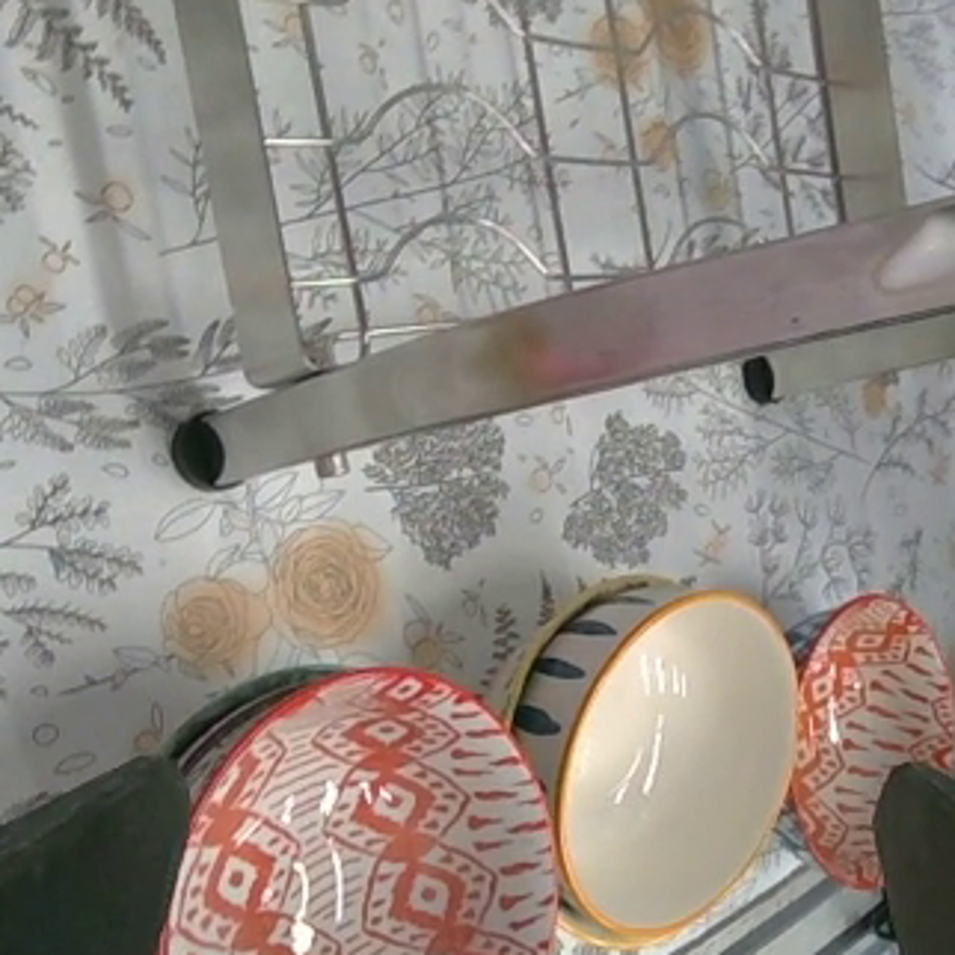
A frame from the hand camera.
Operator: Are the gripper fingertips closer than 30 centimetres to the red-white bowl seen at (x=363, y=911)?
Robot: Yep
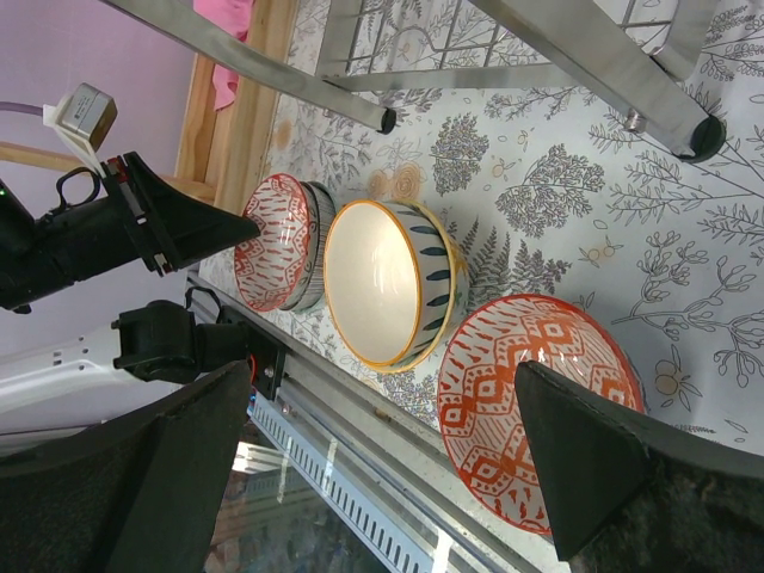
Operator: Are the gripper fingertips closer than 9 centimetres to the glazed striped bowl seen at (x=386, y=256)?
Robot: Nope
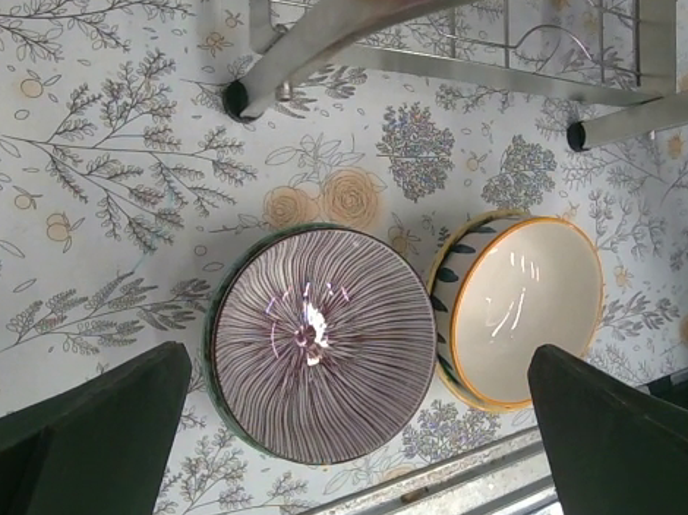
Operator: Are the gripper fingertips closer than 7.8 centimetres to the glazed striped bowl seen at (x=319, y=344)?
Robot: Nope
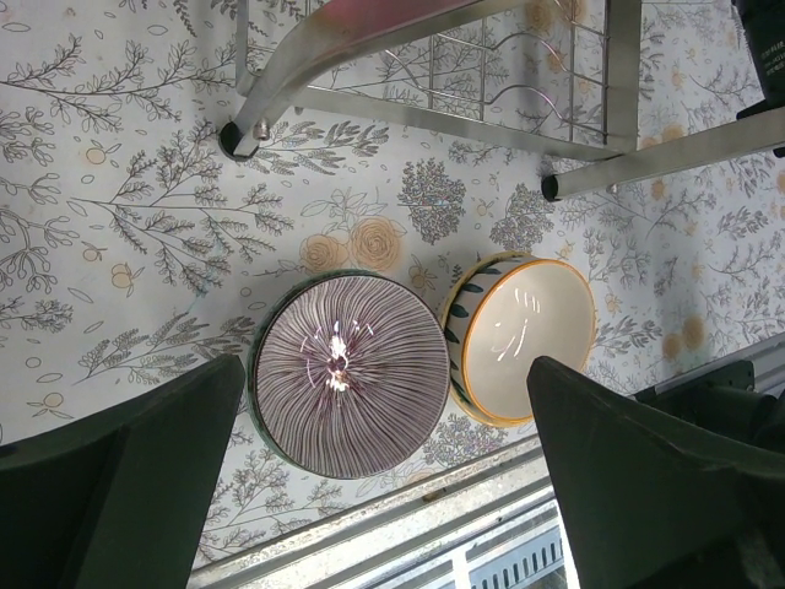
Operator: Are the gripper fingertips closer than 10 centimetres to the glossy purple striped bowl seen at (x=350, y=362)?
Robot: Nope
